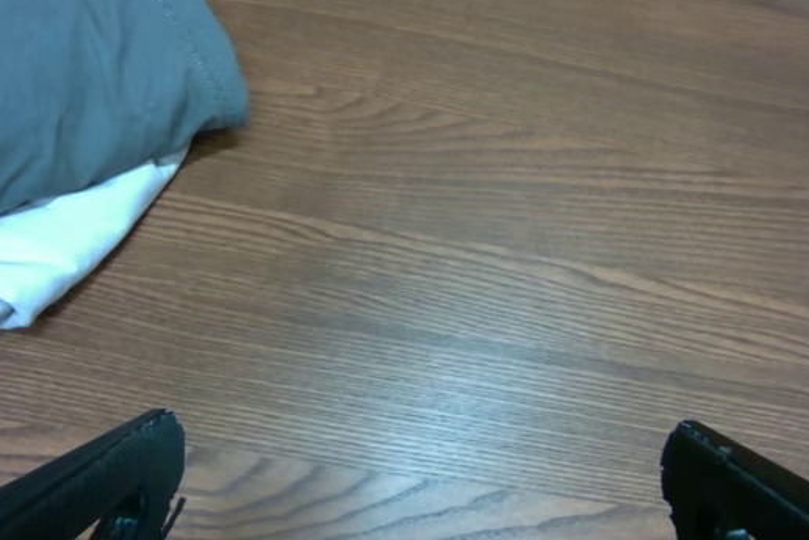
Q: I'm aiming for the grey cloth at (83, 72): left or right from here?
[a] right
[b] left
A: b
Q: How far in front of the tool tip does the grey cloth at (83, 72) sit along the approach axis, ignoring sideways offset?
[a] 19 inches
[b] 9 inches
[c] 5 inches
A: b
